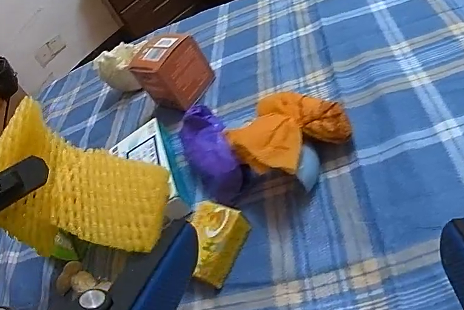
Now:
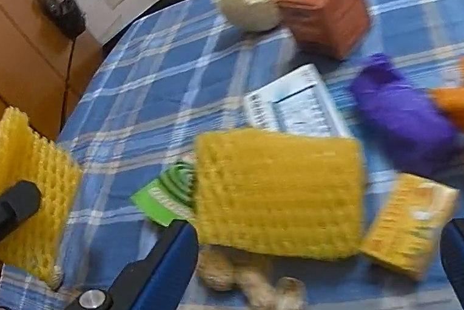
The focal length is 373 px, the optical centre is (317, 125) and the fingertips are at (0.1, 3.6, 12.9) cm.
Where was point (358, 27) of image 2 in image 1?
[198, 81]
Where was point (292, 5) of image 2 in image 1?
[139, 70]
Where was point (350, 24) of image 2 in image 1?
[188, 80]
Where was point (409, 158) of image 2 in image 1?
[213, 190]
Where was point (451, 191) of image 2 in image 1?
[235, 213]
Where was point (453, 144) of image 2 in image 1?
[243, 174]
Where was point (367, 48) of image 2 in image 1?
[206, 99]
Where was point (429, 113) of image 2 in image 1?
[224, 151]
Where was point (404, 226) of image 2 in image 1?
[200, 242]
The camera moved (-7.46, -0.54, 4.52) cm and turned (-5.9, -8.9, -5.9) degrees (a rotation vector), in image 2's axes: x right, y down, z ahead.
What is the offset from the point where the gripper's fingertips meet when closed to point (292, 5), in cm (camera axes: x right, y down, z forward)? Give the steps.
Same point in image 1: (139, 70)
Lens distortion: too large to triangulate
Depth ≈ 23.6 cm
Right of the camera ≈ -1.7 cm
Down from the camera ≈ -7.9 cm
Offset = (right, down, depth) − fingertips = (-1.7, -7.9, 23.6) − (0.1, 3.6, 12.9) = (-1.8, -11.5, 10.7) cm
If I closed now, would that point be between the fingertips? no
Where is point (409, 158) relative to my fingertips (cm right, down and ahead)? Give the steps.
Same point in image 1: (213, 190)
Lens distortion: small
Corrected for the turn = (213, 190) rotated by (5.9, 8.9, 5.9) degrees = (270, 142)
Disparity in x = 270 − 409 = -139 px
Pixels from centre = 270 − 317 = -47 px
Depth = (focal length × move right − pixels from centre × move ahead) / disparity = (373 × (-7.46) − (-47) × 4.52) / (-139) = (-2782.58 − (-212.44)) / (-139) = -2570.14 / (-139) = 18.5 cm
Right of the camera = (x − centre x) × depth / focal length = (409 − 317) × 18.5 / 373 = 4.6 cm
Down from the camera = (y − centre y) × depth / focal length = (158 − 125) × 18.5 / 373 = 1.6 cm
Offset = (right, down, depth) − fingertips = (4.6, 1.6, 18.5) − (0.1, 3.6, 12.9) = (4.5, -2.0, 5.6) cm
If I closed now, would that point be between the fingertips? no
